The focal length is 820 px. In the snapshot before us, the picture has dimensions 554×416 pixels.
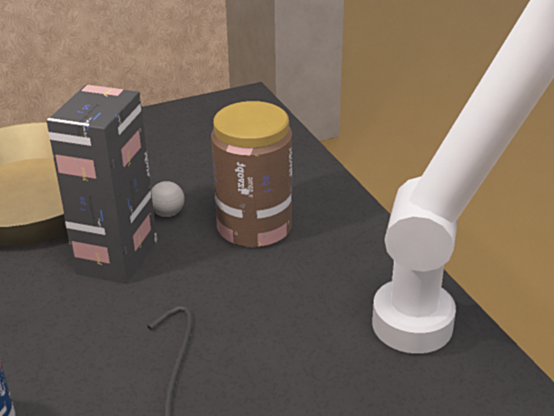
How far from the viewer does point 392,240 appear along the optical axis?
73.4 cm

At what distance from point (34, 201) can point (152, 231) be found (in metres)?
0.18

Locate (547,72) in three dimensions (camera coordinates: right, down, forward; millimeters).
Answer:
(207, -104, 624)

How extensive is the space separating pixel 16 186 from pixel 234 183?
1.073ft

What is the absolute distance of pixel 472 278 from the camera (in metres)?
1.89

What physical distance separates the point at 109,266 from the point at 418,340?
1.103ft

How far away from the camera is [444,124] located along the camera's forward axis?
247.3 cm

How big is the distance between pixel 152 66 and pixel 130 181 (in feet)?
1.93

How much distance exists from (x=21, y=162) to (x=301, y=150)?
1.240ft

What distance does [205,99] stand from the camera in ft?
4.08

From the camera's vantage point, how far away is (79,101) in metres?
0.82

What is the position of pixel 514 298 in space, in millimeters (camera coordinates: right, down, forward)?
(527, 200, 1827)

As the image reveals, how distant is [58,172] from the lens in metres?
0.83

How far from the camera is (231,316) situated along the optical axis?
33.32 inches

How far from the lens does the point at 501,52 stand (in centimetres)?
63.8

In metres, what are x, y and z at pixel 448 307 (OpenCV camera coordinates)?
(0.167, 0.097, 0.802)

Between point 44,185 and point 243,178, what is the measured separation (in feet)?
1.02

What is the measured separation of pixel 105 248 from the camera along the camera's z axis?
868 millimetres
